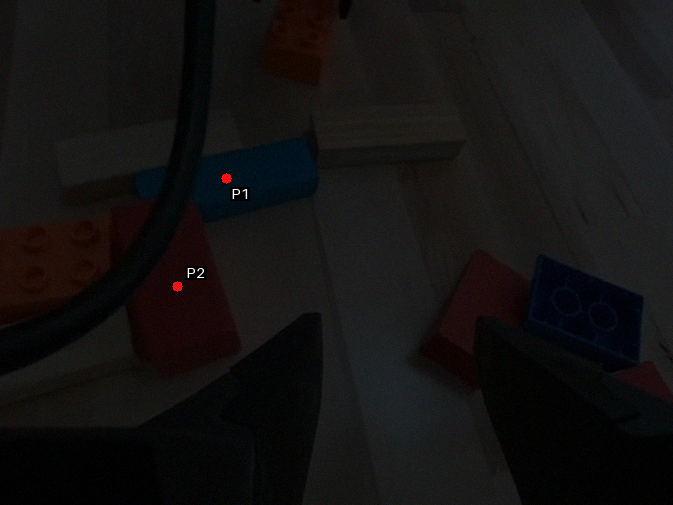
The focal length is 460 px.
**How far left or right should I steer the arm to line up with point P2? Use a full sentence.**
The side offset from the fingertips to point P2 works out to 0.073 m left.

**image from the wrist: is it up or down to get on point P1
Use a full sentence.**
In the camera picture, the vertical way to aim at point P1 is up.

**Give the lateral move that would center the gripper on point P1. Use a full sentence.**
The lateral offset of point P1 from the gripper fingertips is 0.067 m left.

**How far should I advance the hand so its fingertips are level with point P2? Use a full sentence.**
The fingertips would draw level with point P2 after a forward move of 0.046 m.

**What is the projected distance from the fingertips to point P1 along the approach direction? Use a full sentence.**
The along-axis distance from the fingertips to point P1 works out to 0.098 m.

